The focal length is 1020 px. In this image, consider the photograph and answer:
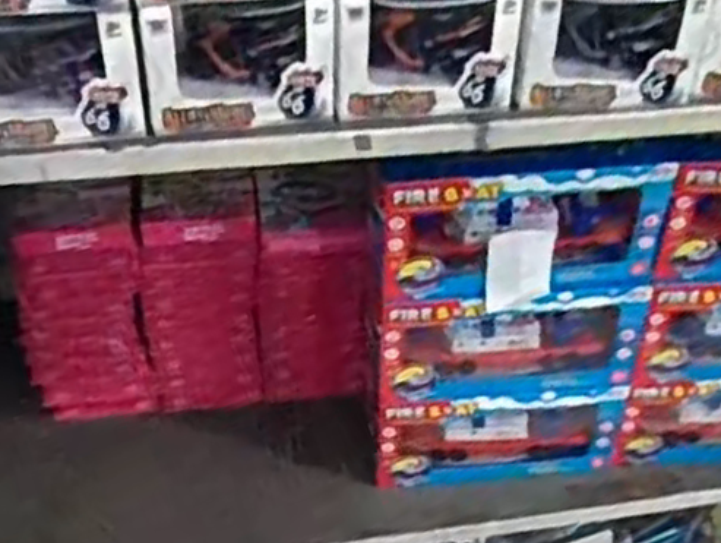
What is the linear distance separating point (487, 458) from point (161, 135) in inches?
19.92

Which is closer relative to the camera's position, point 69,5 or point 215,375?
point 69,5

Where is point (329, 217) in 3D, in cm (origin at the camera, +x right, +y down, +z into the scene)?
(-3.0, -5.3, 100.4)

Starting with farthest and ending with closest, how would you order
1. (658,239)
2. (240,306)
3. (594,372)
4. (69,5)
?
(240,306) → (594,372) → (658,239) → (69,5)

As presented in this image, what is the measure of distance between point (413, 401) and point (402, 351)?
0.062 meters

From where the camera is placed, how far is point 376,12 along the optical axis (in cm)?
68.0

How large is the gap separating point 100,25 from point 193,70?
73mm

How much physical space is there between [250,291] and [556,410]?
33.3 cm

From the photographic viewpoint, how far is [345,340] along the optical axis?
3.627 ft

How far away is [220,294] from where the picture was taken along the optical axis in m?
1.059

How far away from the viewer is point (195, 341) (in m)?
1.094

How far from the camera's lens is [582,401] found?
97.1cm

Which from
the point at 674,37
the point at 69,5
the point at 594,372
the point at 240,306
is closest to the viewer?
the point at 69,5

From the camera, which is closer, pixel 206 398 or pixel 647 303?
pixel 647 303

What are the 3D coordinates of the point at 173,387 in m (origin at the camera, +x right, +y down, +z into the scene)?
(-0.205, 0.126, 1.121)

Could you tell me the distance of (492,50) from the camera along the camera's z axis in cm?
68.0

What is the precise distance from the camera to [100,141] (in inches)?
26.05

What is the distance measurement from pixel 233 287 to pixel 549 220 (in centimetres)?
34.7

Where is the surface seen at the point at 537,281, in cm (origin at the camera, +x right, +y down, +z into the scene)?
(15.2, 0.9, 87.8)

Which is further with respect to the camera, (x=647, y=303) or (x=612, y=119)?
(x=647, y=303)

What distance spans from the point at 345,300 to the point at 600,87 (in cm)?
43.6

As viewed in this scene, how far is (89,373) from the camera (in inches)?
43.23

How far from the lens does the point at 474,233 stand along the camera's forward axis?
85.5cm
